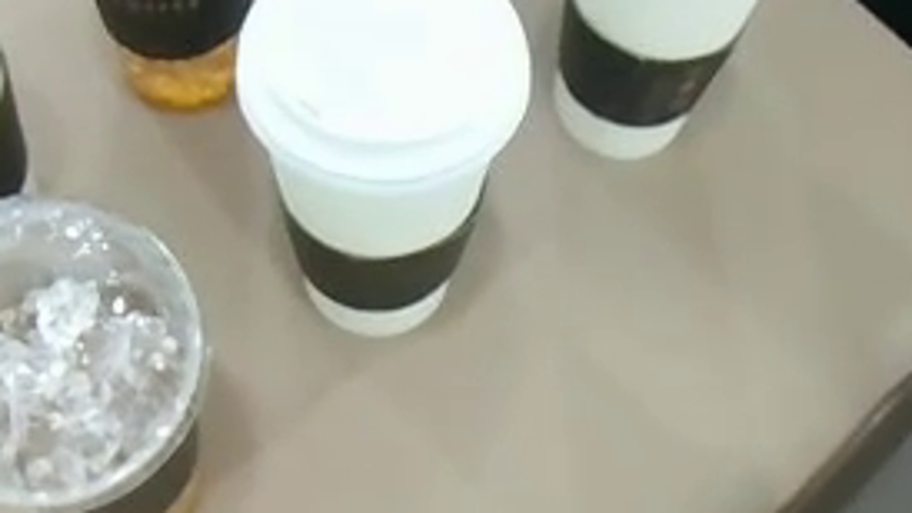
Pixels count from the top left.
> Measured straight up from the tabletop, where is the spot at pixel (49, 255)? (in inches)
It's 6.5 inches up.
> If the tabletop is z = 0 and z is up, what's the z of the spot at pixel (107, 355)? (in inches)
It's 6.3 inches up.
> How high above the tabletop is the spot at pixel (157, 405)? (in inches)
It's 5.9 inches up.
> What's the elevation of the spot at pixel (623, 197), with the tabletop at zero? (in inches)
It's 0.0 inches up.
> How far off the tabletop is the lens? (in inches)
The camera is at 18.2 inches.
